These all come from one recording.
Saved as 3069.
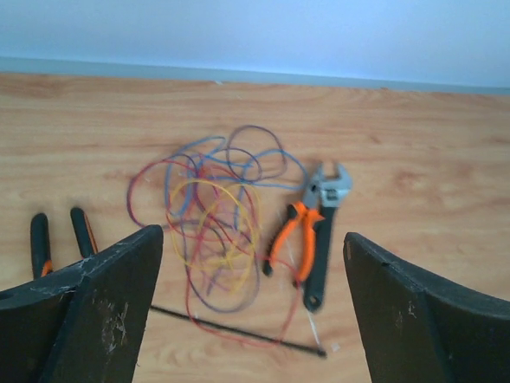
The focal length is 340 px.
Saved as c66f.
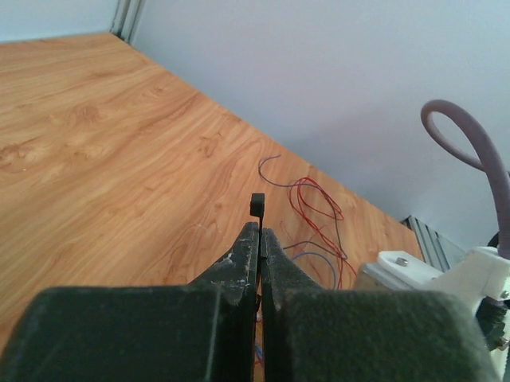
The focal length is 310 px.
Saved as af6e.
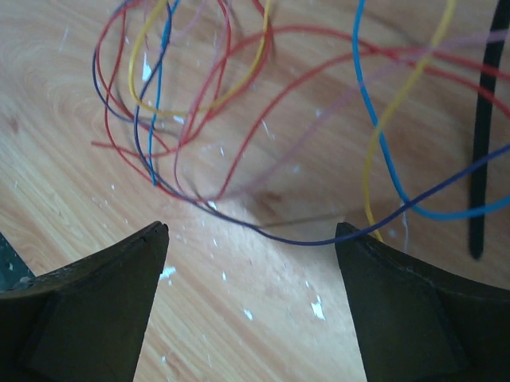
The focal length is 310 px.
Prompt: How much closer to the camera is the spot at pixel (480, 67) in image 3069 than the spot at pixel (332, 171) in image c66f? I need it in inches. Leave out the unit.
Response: 5.0

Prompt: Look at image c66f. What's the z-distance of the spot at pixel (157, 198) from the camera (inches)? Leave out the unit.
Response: 13.1

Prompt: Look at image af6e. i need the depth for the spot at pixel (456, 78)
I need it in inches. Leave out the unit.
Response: 4.9

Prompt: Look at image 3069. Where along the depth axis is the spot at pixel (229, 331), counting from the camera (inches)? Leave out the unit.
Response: 14.3

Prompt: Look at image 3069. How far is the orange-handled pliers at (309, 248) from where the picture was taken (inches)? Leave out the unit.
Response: 15.7

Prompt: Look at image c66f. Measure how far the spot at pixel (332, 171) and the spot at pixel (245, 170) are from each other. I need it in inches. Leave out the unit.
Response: 11.0

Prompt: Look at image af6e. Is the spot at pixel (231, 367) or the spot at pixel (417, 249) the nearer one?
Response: spot at pixel (417, 249)

